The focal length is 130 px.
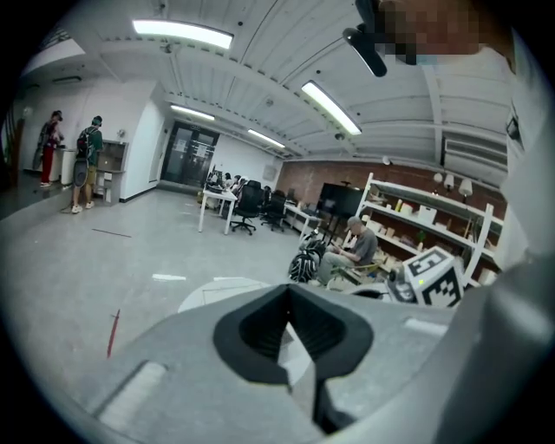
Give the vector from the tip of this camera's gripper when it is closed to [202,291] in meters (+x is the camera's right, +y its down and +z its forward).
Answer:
(-0.286, 0.202, 0.277)

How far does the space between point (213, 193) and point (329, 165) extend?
11.503 feet

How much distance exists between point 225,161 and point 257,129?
1.909 metres

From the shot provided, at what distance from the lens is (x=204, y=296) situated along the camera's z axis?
37.4cm

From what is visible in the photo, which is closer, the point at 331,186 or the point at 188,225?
the point at 188,225

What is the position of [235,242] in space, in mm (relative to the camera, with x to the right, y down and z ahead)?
(-847, 421, 2333)

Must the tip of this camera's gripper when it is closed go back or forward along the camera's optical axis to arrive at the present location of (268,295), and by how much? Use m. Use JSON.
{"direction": "back", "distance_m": 0.024}

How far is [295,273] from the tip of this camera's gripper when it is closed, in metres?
1.900

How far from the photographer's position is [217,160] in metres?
4.477

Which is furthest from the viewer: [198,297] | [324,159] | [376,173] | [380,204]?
[324,159]

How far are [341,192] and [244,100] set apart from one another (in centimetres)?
328.3

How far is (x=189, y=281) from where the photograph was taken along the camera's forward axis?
1.139m

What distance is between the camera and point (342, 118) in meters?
1.698

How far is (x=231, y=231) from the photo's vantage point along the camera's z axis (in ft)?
8.821

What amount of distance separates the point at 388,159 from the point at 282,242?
9.663 ft

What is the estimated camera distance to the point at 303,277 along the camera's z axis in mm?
1852

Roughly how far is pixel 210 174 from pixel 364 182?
3.989 meters

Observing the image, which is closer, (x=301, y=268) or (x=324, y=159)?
(x=301, y=268)

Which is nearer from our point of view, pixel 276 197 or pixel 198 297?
pixel 198 297

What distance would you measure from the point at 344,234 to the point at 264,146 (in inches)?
173.65

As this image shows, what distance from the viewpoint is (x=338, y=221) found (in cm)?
315.0

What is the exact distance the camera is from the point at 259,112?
9.195 ft

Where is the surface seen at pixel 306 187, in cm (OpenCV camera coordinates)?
(89.5, -112.6, 446.4)

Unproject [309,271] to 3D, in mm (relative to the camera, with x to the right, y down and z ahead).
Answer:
(419, 780, 1851)

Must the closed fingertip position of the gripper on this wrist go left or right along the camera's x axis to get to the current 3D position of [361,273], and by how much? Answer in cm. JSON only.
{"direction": "right", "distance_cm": 116.5}

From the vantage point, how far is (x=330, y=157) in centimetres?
380.8

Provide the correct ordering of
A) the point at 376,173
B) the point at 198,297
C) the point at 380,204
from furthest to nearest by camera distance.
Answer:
the point at 376,173 > the point at 380,204 > the point at 198,297
